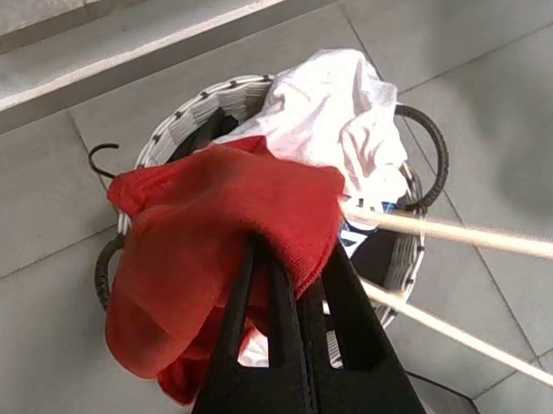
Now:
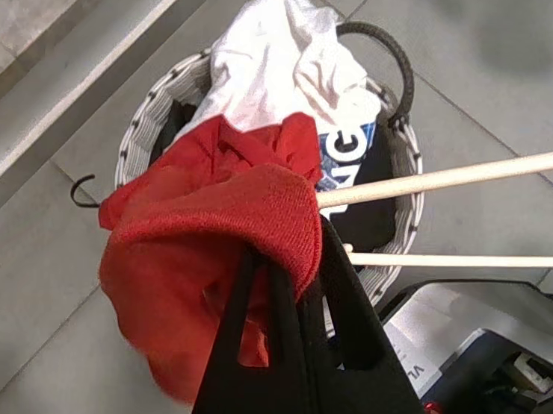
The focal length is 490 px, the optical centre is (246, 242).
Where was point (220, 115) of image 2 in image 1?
[262, 139]
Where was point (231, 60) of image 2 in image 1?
[290, 94]
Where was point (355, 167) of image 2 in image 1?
[362, 236]
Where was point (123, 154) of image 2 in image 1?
[156, 137]
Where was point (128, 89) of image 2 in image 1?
[169, 76]
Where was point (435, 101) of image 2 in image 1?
[442, 203]
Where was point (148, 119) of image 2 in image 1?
[190, 115]
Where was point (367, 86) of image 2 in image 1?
[400, 169]
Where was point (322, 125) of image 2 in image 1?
[349, 187]
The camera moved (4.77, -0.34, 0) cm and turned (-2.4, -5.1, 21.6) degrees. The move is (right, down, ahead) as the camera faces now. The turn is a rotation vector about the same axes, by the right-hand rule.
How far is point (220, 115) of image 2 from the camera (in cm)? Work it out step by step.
Same point in image 1: (262, 139)
Lens distortion: small
Without the rotation = (262, 139) rotated by (2.4, 5.1, -21.6) degrees = (262, 111)
Shift in x = 262 − 220 = 42 px
Pixels from centre = 262 − 246 = 16 px
Depth = (focal length × move right − pixels from centre × move ahead) ÷ shift = (490 × 4.77 − 16 × 0) ÷ 42 = (2337.3 − 0) ÷ 42 = 2337.3 ÷ 42 = 55.7 cm
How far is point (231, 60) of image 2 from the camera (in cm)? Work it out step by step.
Same point in image 1: (290, 94)
Lens distortion: small
Without the rotation = (290, 94) rotated by (2.4, 5.1, -21.6) degrees = (271, 56)
Shift in x = 271 − 231 = 40 px
Pixels from centre = 271 − 246 = 25 px
Depth = (focal length × move right − pixels from centre × move ahead) ÷ shift = (490 × 4.77 − 25 × 0) ÷ 40 = (2337.3 − 0) ÷ 40 = 2337.3 ÷ 40 = 58.4 cm
